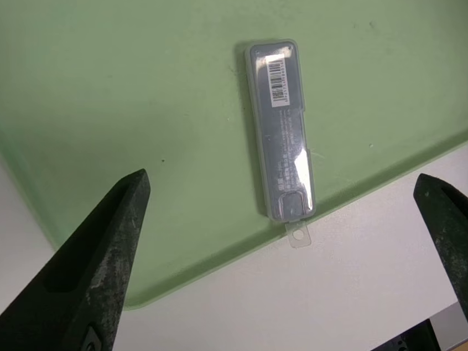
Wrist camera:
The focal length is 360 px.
<question>Work out how far the green tray at (97, 76) is from the slim grey translucent case at (272, 58). Roughly is fine.</question>
<answer>Approximately 12 cm</answer>
<question>What is the length of the slim grey translucent case at (272, 58) at its widest or tallest, whichever is longer? Roughly is fine.</question>
<answer>Approximately 12 cm</answer>
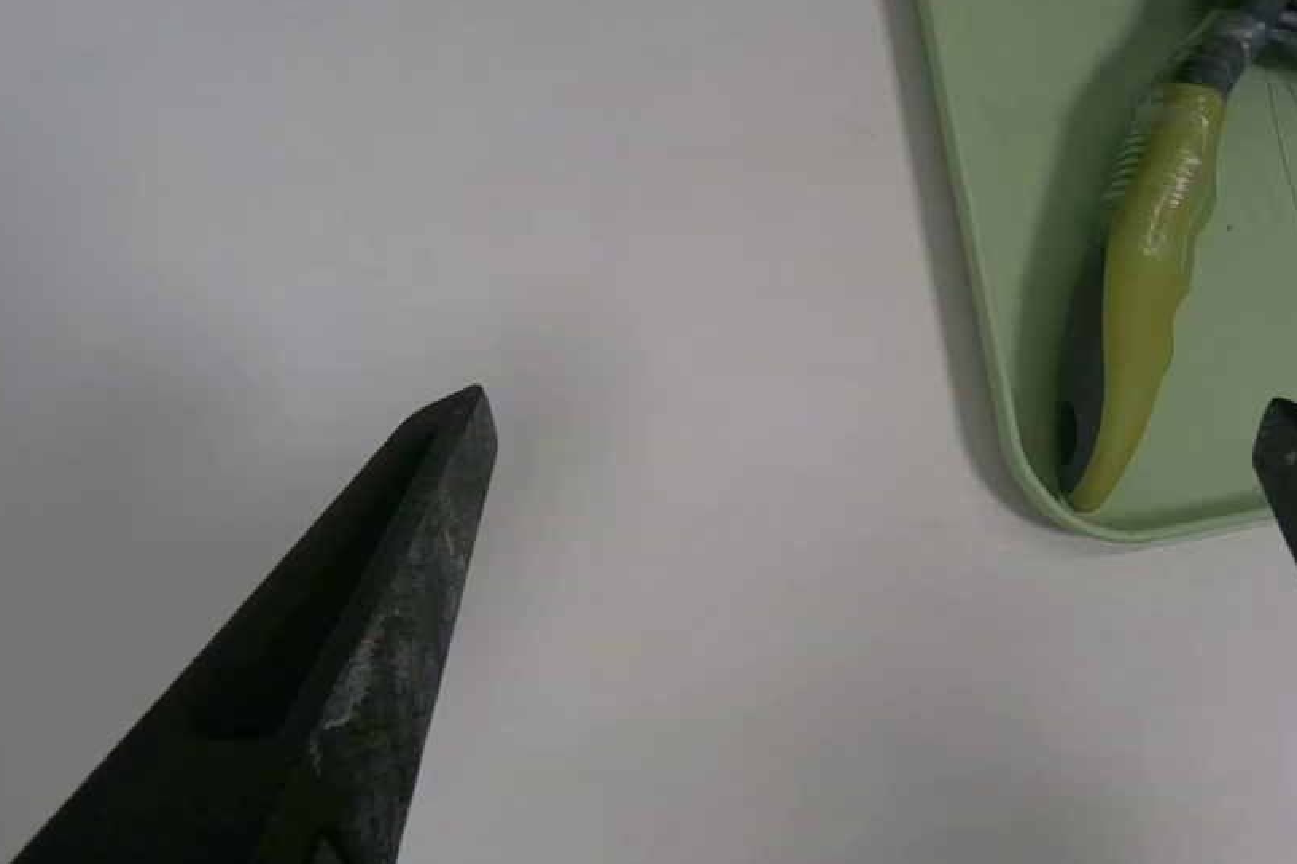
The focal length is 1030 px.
<question>What is the length of the brush handle at (1116, 338) at its widest or tallest, whichever is longer? Roughly is fine.</question>
<answer>Approximately 12 cm</answer>
